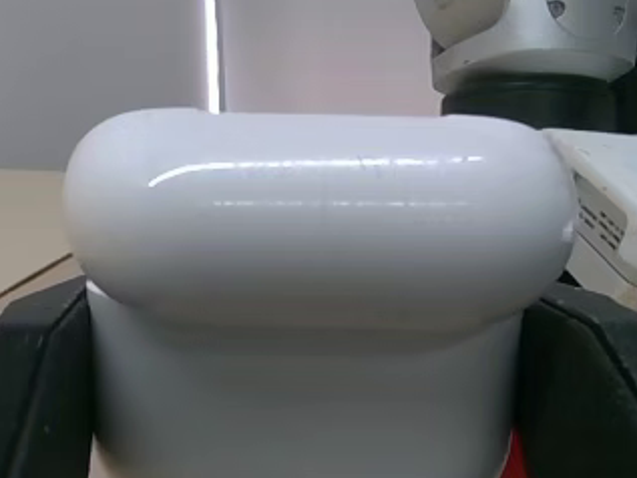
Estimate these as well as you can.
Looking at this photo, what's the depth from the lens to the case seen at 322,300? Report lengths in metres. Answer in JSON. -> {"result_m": 0.078}
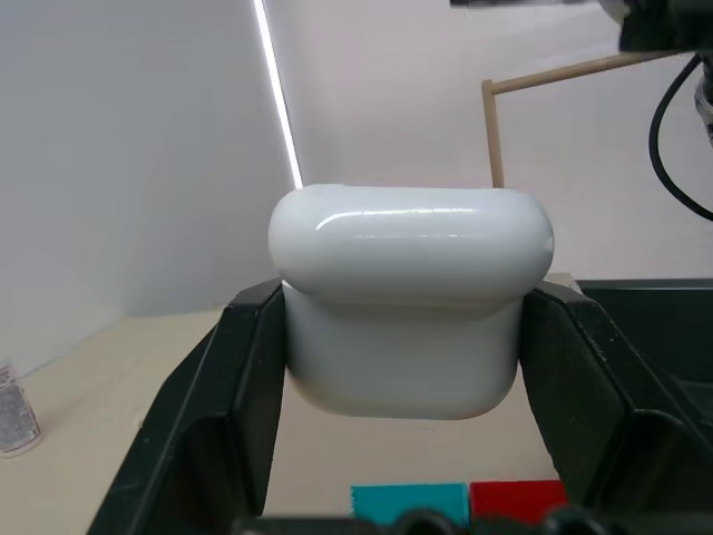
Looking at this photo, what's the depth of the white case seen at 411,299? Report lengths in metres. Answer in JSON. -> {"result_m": 0.078}
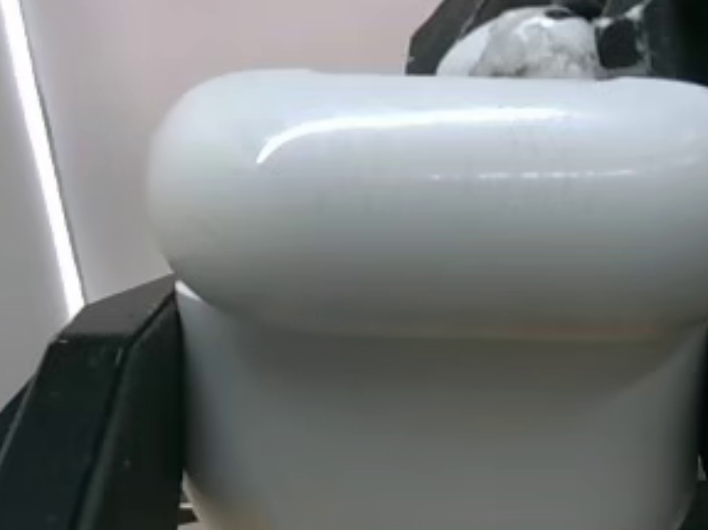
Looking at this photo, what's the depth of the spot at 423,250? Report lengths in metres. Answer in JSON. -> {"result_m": 0.075}
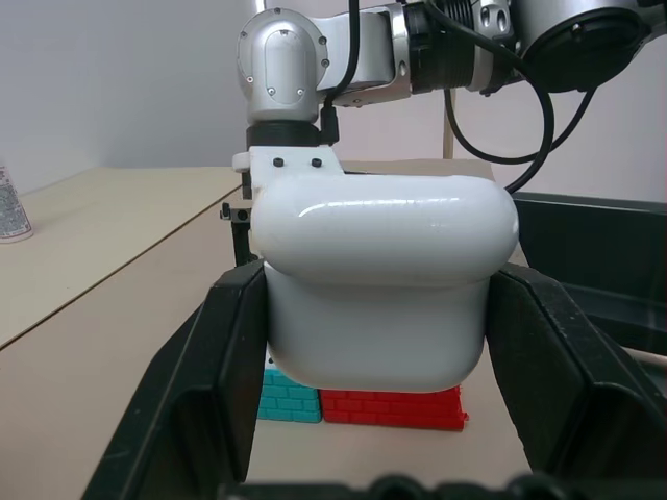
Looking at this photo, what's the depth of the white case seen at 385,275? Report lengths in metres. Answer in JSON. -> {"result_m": 0.078}
